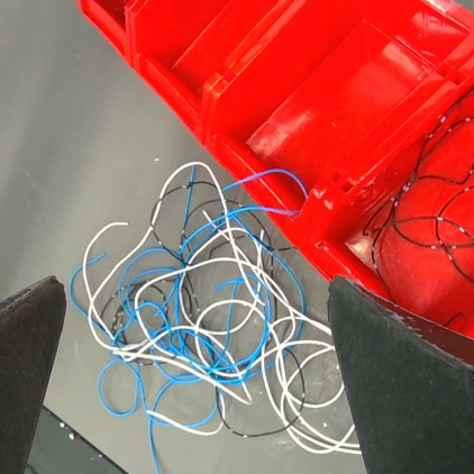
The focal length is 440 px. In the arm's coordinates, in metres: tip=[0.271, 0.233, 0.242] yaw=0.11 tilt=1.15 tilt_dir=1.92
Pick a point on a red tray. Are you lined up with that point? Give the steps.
Red tray: pixel (315, 64)
Going straight down, the gripper lands at: (328, 306)
Error right in the image ≈ 0.004 m
Error up in the image ≈ 0.200 m
Image right, in the arm's axes = (cos(yaw), sin(yaw)) = (cos(0.11), sin(0.11)) = (0.994, 0.110)
Image up, in the arm's axes = (-sin(yaw), cos(yaw)) = (-0.110, 0.994)
Move = error right × image right + error up × image up = 0.004 × (0.994, 0.110) + 0.200 × (-0.110, 0.994) = (-0.018, 0.199) m
Target = tip + move = (0.271, 0.233) + (-0.018, 0.199) = (0.253, 0.432) m
Distance to move = √((-0.018)² + 0.199²) = 0.200 m
Lined up (within 0.02 m)? 0.200 ≥ 0.02, so no
